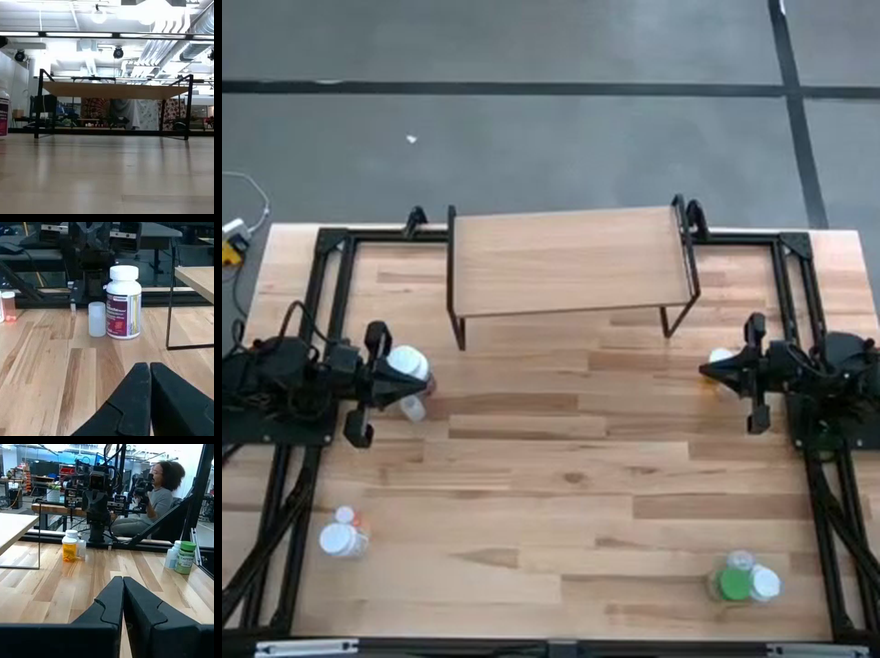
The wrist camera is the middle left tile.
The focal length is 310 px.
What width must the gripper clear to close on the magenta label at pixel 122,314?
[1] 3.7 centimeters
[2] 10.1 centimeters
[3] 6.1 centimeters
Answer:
3
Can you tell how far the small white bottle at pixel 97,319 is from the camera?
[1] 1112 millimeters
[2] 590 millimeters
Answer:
2
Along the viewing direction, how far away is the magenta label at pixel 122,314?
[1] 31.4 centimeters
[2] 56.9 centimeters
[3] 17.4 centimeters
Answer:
2
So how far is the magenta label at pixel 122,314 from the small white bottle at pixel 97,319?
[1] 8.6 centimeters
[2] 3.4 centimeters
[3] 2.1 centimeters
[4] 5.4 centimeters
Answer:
4
